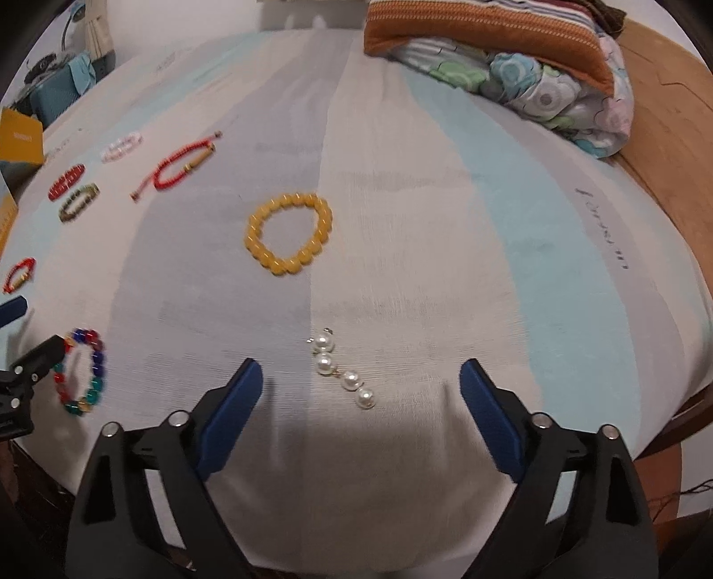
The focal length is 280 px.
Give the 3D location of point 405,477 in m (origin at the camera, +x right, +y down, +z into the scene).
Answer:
(0.021, 0.095, 0.115)

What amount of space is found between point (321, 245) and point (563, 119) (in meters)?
0.690

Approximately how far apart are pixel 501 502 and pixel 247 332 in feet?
0.583

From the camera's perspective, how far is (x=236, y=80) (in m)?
0.384

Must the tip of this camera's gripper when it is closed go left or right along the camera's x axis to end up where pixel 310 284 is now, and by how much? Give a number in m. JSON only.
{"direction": "left", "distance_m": 0.034}

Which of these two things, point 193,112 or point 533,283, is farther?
point 193,112

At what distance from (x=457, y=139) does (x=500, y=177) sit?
87 mm

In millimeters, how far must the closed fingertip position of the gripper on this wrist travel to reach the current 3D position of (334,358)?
22

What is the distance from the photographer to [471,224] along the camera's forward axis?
0.210 meters

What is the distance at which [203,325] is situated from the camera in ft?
0.461

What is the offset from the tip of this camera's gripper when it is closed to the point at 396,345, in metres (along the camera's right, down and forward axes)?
(0.017, -0.006, 0.022)

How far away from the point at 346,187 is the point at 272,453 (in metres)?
0.195

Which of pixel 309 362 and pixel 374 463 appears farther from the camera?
pixel 309 362

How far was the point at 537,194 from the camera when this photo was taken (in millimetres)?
257

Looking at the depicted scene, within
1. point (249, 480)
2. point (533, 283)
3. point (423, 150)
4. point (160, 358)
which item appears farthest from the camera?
point (423, 150)

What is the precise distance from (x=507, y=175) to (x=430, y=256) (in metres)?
0.182

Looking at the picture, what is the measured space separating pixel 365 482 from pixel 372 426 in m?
0.031

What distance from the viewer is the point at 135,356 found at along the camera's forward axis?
0.397 ft

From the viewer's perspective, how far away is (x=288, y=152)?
23.1 centimetres

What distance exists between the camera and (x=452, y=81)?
1.731 ft

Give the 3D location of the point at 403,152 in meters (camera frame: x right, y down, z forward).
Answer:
(0.041, -0.143, 0.257)

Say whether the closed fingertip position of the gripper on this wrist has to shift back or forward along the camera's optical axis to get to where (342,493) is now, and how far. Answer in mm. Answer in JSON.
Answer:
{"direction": "back", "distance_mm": 21}

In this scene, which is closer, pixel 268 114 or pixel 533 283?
pixel 533 283

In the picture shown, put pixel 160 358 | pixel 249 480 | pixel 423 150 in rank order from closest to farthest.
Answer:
pixel 249 480 < pixel 160 358 < pixel 423 150

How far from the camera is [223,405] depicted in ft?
0.255

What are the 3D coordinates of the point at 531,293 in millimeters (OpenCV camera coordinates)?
(127, 2, 181)

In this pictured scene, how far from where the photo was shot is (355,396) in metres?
0.133
